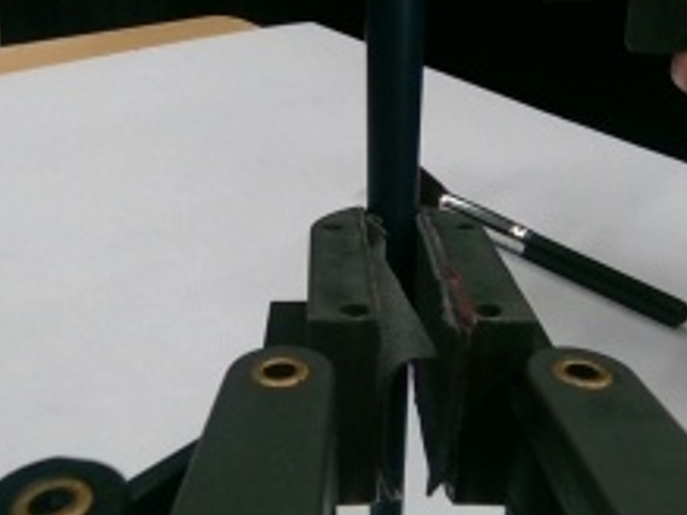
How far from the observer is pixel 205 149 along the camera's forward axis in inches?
14.29

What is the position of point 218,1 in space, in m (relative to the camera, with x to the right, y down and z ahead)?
(-0.270, -0.549, 1.437)

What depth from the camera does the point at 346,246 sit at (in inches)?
3.32

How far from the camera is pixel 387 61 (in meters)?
0.09

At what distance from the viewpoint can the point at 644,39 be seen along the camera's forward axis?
17.1 centimetres

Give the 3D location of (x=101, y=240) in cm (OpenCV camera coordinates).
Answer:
(-10.0, -0.7, 27.8)

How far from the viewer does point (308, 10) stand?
147.2 centimetres

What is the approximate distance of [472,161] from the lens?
409 mm

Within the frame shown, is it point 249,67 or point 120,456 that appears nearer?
point 120,456

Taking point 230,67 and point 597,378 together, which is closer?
point 597,378

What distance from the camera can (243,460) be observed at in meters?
0.05

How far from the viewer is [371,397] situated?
0.234ft

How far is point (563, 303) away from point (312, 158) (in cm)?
15.5

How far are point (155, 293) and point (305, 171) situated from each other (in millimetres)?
131

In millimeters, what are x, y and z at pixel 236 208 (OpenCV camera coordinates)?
(-50, -23, 317)

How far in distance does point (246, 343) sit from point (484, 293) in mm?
178

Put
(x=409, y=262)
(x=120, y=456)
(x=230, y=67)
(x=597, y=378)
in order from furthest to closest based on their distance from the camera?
(x=230, y=67) > (x=120, y=456) > (x=409, y=262) > (x=597, y=378)

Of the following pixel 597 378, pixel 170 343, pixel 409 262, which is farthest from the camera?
pixel 170 343

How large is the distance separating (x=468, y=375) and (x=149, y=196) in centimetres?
26.6

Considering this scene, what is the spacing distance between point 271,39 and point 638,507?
53.9cm

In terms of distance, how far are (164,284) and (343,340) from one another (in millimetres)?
205

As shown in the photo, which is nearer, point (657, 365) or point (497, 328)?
point (497, 328)

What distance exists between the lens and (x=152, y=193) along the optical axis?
316mm
